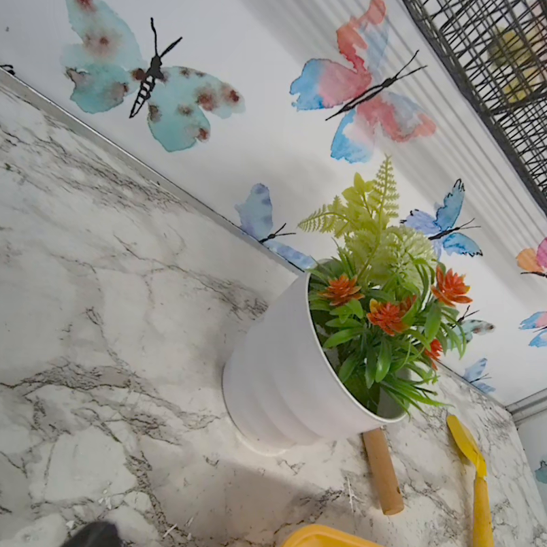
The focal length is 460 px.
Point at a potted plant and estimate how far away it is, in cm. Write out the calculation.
Pixel: (356, 318)
Edges: (224, 397), (439, 265)
Apparent size = sqrt((439 - 224)**2 + (397 - 265)**2) = 252 px
Physical size ~ 19.5 cm
Distance from the camera = focal length * physical size / apparent size = 460 * 19.5 / 252 = 35.6 cm
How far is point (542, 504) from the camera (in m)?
0.842
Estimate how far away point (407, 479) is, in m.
0.529
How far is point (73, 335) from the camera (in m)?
0.301
